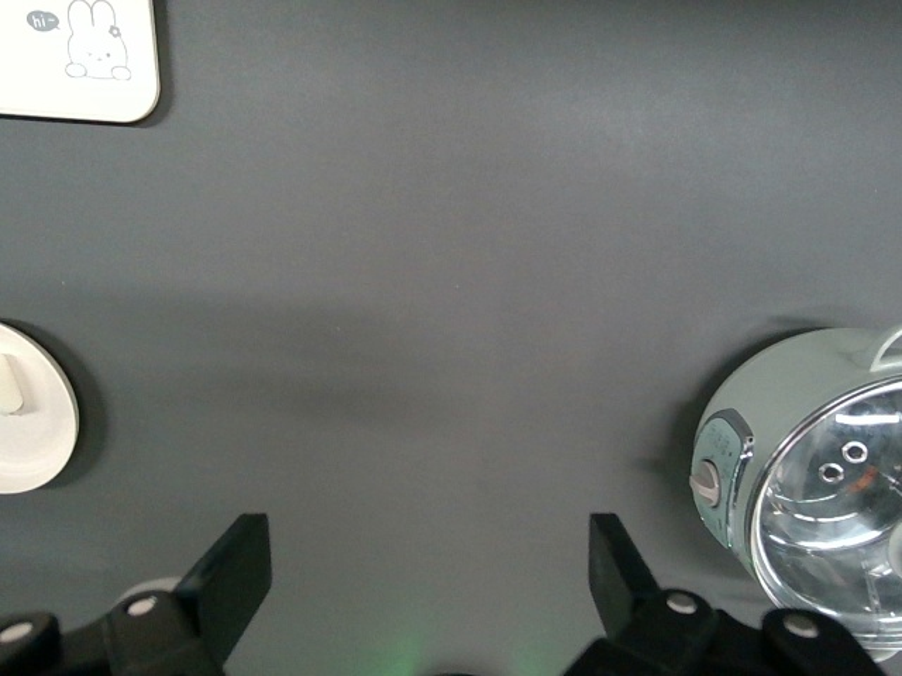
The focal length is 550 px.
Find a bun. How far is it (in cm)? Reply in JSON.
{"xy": [13, 382], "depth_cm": 56.5}
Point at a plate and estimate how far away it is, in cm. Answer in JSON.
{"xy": [37, 445], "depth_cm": 58.7}
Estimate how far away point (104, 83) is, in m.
0.486
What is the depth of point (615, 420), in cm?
55.2
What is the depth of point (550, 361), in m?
0.538
